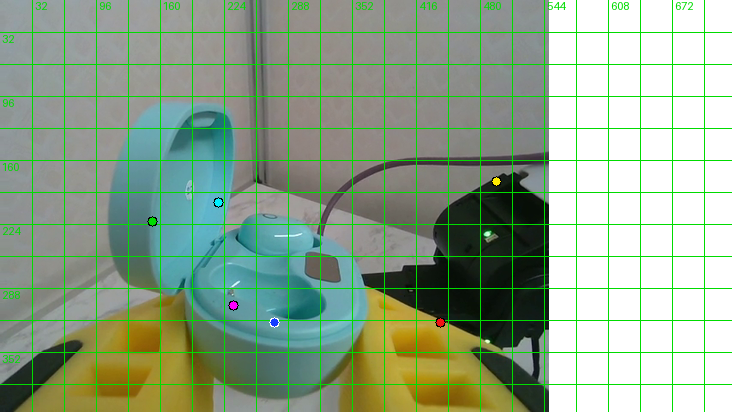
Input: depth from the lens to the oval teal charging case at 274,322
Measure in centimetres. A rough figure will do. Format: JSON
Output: {"answer_cm": 6}
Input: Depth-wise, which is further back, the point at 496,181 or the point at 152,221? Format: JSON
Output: {"answer": "point at 496,181"}
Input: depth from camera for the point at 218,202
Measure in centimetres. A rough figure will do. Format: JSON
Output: {"answer_cm": 10}
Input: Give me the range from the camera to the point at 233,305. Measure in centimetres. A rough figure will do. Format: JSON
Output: {"answer_cm": 6}
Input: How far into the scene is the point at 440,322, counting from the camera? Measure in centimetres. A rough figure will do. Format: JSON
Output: {"answer_cm": 7}
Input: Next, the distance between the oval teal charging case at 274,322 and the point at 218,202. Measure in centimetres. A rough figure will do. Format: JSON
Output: {"answer_cm": 5}
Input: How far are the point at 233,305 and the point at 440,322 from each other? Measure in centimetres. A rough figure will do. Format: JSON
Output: {"answer_cm": 4}
